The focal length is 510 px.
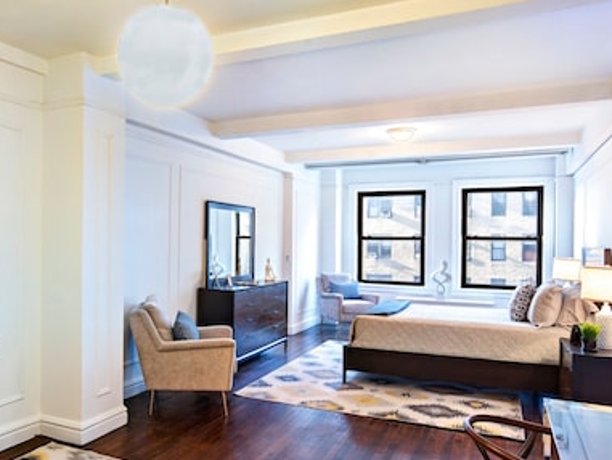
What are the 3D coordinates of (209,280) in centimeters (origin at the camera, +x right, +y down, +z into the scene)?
(-112, 59, 576)

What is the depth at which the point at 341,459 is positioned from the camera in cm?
331

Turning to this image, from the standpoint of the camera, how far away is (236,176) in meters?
6.51

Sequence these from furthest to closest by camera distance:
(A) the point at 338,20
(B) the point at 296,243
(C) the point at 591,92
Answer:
(B) the point at 296,243
(C) the point at 591,92
(A) the point at 338,20

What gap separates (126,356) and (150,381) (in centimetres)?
63

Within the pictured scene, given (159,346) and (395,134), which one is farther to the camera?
(395,134)

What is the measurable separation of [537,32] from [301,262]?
17.5ft

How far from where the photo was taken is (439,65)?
3.94 m

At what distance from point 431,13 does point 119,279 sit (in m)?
2.76

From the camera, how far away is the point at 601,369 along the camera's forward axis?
3.82 meters

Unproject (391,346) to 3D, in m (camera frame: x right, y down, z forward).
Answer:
(0.83, 1.16, 5.05)

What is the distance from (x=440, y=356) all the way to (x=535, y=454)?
1490 mm

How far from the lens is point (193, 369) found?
401 centimetres

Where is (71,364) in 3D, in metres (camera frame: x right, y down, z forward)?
(-1.68, 0.96, 3.43)

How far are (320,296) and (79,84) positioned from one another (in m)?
5.44

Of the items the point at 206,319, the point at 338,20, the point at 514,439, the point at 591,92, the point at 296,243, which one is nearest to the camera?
the point at 338,20

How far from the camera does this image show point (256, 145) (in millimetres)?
6708

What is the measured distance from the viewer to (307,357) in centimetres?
618

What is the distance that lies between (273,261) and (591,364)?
15.2 feet

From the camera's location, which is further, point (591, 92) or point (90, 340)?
point (591, 92)

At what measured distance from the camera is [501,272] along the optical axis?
8199 mm

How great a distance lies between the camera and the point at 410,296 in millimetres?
8485

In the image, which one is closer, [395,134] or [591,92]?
[591,92]
